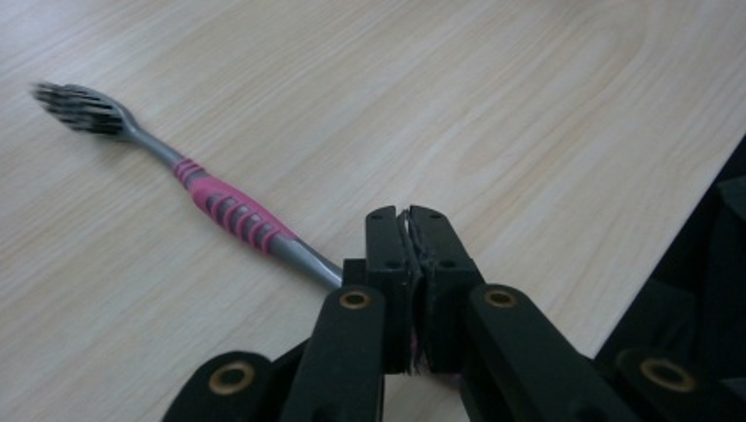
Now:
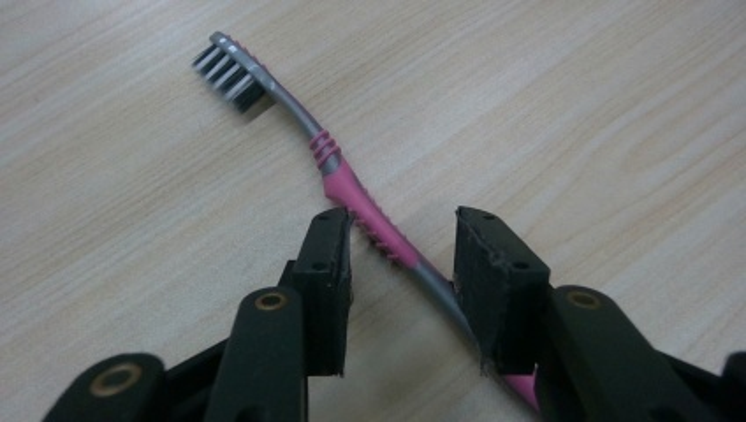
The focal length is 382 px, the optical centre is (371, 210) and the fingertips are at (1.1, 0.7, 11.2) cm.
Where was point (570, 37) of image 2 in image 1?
[403, 63]
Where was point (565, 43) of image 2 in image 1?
[399, 68]
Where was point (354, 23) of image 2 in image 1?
[202, 75]
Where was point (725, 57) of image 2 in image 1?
[537, 65]
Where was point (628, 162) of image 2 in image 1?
[465, 164]
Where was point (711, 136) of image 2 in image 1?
[534, 132]
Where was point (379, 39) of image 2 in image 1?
[225, 86]
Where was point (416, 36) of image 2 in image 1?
[261, 78]
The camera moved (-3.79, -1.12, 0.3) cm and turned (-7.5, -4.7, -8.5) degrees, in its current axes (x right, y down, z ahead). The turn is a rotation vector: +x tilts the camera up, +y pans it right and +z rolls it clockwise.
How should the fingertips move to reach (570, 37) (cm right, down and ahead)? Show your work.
Same point in image 1: (403, 63)
Lens distortion: small
Corrected for the turn = (403, 63) rotated by (7.5, 4.7, 8.5) degrees = (465, 9)
Shift in x = 465 − 570 = -105 px
Pixels from centre = 465 − 371 = 94 px
Depth = (focal length × move right − pixels from centre × move ahead) / shift = (382 × (-3.79) − 94 × 0.3) / (-105) = (-1447.78 − 28.2) / (-105) = -1475.98 / (-105) = 14.1 cm
Right of the camera ≈ 7.5 cm
Down from the camera ≈ -6.4 cm
From the fingertips = (right, down, depth) − fingertips = (7.5, -6.4, 14.1) − (1.1, 0.7, 11.2) = (6.4, -7.1, 2.9) cm
If I closed now, would that point be between the fingertips? no
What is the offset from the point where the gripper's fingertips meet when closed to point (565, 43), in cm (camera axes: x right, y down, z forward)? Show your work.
Same point in image 1: (399, 68)
Lens distortion: small
Corrected for the turn = (399, 68) rotated by (7.5, 4.7, 8.5) degrees = (460, 15)
Shift in x = 460 − 565 = -105 px
Pixels from centre = 460 − 371 = 89 px
Depth = (focal length × move right − pixels from centre × move ahead) / shift = (382 × (-3.79) − 89 × 0.3) / (-105) = (-1447.78 − 26.7) / (-105) = -1474.48 / (-105) = 14.0 cm
Right of the camera = (x − centre x) × depth / focal length = (565 − 371) × 14.0 / 382 = 7.1 cm
Down from the camera = (y − centre y) × depth / focal length = (43 − 210) × 14.0 / 382 = -6.1 cm
From the fingertips = (right, down, depth) − fingertips = (7.1, -6.1, 14.0) − (1.1, 0.7, 11.2) = (6.0, -6.8, 2.8) cm
If I closed now, would that point be between the fingertips? no
